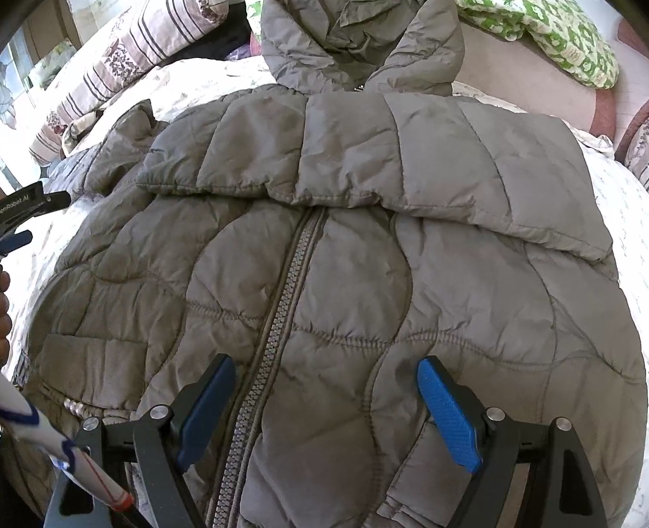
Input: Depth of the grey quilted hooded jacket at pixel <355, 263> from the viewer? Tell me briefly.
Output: The grey quilted hooded jacket at pixel <355, 263> lies at roughly 5.6 inches from the camera.
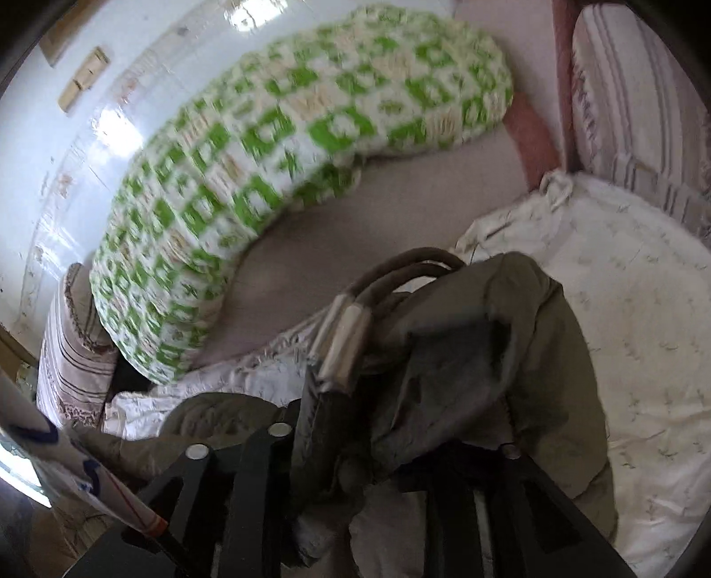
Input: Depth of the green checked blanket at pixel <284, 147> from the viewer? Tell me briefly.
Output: The green checked blanket at pixel <284, 147> lies at roughly 7.5 inches from the camera.
